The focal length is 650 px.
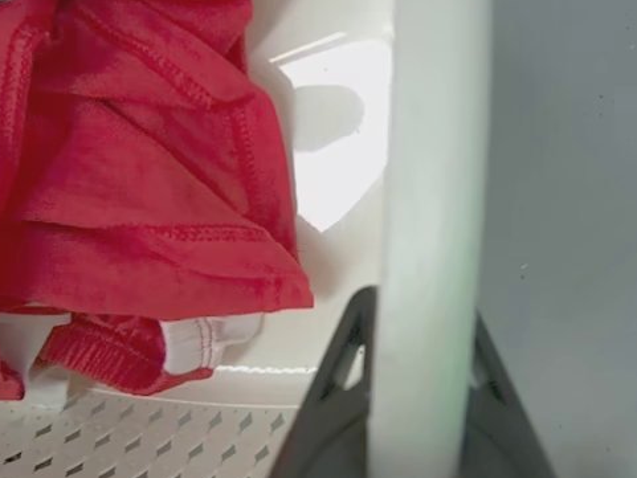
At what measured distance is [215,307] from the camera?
256 millimetres

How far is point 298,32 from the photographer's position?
0.278 metres

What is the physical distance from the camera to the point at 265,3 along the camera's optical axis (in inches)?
10.93

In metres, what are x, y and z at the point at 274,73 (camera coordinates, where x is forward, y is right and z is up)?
(0.281, -0.018, 0.070)

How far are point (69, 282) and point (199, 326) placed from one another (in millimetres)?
50

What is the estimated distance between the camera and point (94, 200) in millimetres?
246

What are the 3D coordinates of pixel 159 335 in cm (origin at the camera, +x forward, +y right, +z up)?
(27.2, -6.4, -3.9)

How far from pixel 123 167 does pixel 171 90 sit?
35mm

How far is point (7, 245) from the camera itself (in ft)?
0.813

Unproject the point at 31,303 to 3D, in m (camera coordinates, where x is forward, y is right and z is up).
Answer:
(0.256, -0.106, -0.024)

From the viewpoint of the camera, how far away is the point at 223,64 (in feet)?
0.861

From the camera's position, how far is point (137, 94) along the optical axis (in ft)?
0.837

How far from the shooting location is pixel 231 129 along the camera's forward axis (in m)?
0.268

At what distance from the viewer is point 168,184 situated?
0.251 m
